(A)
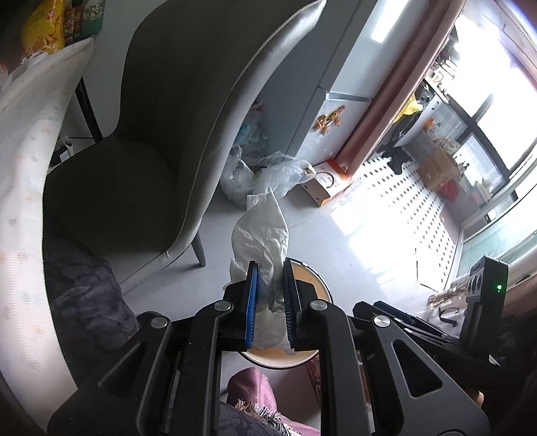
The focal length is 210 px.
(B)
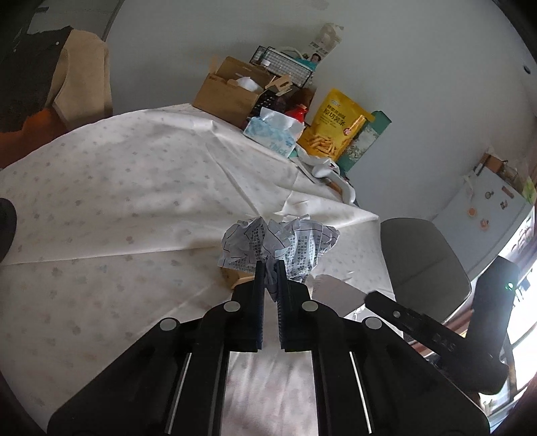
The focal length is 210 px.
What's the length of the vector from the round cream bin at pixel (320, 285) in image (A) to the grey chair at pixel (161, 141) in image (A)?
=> 50.6 cm.
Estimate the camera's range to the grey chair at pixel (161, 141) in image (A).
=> 43.4 cm.
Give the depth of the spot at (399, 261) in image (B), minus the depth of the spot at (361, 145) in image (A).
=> -43.3 cm.
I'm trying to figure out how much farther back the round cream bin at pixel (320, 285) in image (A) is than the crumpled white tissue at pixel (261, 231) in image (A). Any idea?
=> 30.3 cm.
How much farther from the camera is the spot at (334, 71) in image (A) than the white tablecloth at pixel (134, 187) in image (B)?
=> 36.1 cm.
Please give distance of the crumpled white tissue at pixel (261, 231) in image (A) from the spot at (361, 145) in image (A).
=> 114.4 cm.
